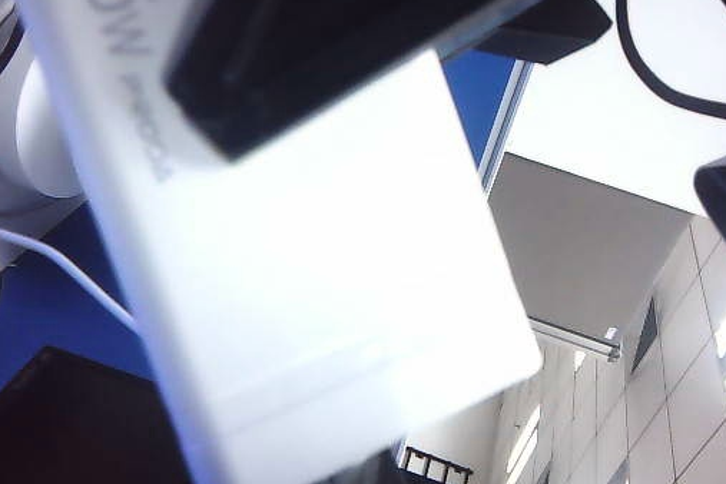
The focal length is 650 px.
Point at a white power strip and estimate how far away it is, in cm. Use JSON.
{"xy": [322, 297], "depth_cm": 7.2}
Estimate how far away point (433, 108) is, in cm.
8.0
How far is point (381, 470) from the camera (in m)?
0.087
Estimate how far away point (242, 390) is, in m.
0.069
